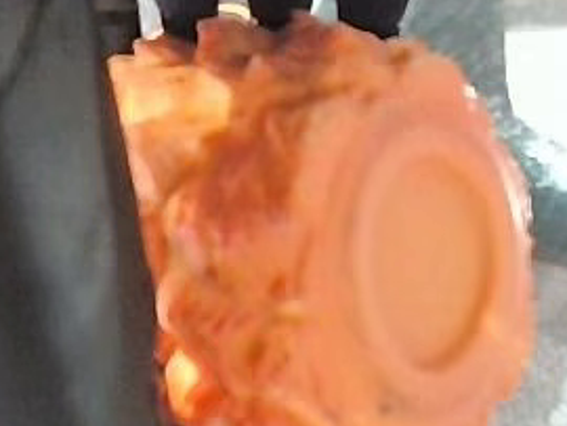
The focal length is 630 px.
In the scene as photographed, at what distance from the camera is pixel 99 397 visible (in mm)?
70

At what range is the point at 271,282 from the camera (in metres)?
0.093

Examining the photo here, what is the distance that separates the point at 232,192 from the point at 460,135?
0.040 m

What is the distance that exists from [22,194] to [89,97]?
0.039ft

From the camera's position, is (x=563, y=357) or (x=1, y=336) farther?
(x=563, y=357)

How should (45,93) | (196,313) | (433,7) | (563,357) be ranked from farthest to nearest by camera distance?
(433,7) > (563,357) > (196,313) > (45,93)

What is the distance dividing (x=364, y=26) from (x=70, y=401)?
0.091 metres

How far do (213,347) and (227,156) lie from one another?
0.091 ft

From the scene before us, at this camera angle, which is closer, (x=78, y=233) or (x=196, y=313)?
(x=78, y=233)

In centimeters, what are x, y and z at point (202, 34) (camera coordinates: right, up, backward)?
(-1.6, 3.4, -11.7)

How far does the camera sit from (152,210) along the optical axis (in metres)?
0.093

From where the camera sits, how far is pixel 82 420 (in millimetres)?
69

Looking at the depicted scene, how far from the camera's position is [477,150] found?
0.361 ft

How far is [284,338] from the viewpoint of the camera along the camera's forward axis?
94mm

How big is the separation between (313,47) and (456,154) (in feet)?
0.096

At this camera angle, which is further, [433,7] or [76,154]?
[433,7]

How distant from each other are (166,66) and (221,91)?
0.058ft

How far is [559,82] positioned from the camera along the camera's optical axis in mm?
206

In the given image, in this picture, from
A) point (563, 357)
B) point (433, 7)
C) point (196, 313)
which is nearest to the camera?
point (196, 313)

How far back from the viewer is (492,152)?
11.2 centimetres

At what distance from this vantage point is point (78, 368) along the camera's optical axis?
66mm

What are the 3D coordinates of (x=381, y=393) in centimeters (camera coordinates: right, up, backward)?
(1.4, -2.6, -10.1)

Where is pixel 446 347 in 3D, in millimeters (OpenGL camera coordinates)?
(25, -20, -107)
